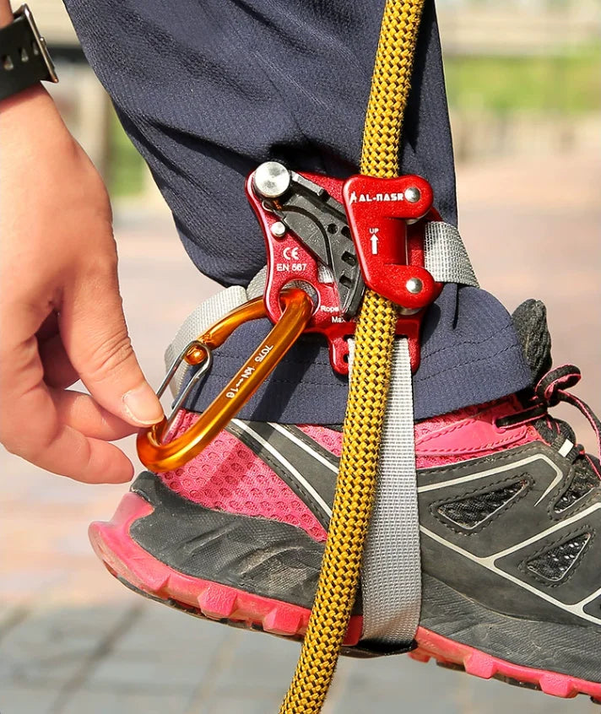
dist the orange carabiner at column 236, row 384 to the metal cam lever at column 313, row 225 ... 6.3 cm
the red anodized aluminum body distance from viewpoint ... 55.5 cm
the metal cam lever camera range ... 56.9 cm
depth reading for the orange carabiner ... 55.3 cm
the spot at pixel column 465, row 466 camera range ... 59.7 cm
depth at the spot at pixel column 62, row 388 ... 59.6 cm
line length the red anodized aluminum body at column 372, row 264 to the spot at pixel column 247, row 478 ... 9.8 cm
